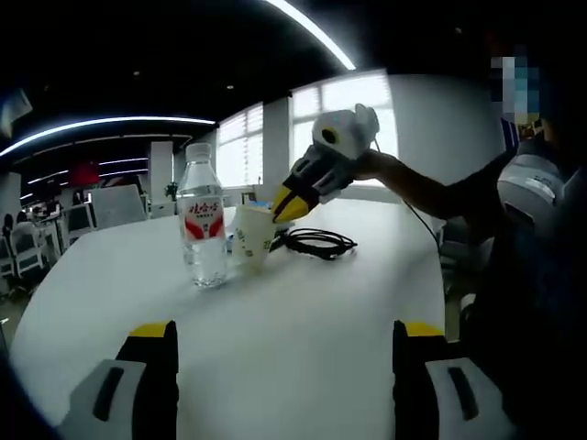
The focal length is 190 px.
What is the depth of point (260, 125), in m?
3.469
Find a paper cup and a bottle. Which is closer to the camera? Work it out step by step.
Paper cup: at (253, 220), depth ≈ 25.3 cm
Bottle: at (198, 190), depth ≈ 19.1 cm
Depths: 19.1 < 25.3
Answer: bottle
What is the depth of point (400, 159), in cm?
206.6
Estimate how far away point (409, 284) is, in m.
0.218
